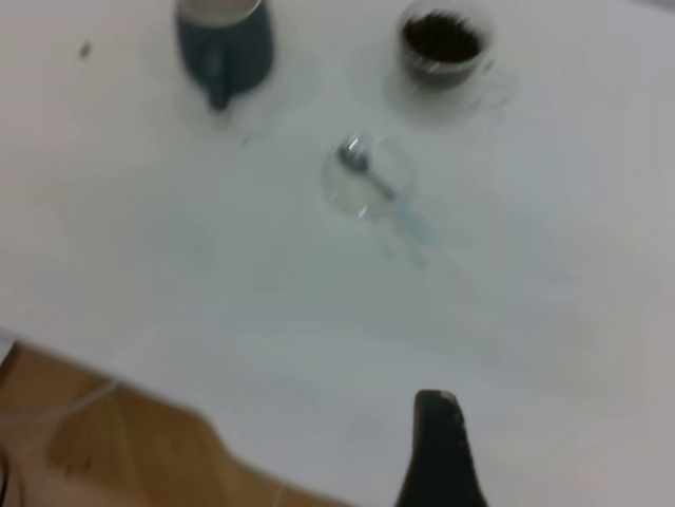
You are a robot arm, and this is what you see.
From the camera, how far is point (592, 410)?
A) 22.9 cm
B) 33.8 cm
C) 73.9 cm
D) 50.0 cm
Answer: D
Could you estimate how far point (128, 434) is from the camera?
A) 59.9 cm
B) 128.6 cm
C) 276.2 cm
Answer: B
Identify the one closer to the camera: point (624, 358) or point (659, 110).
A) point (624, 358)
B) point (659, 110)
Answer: A
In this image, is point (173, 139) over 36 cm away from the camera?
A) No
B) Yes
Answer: B
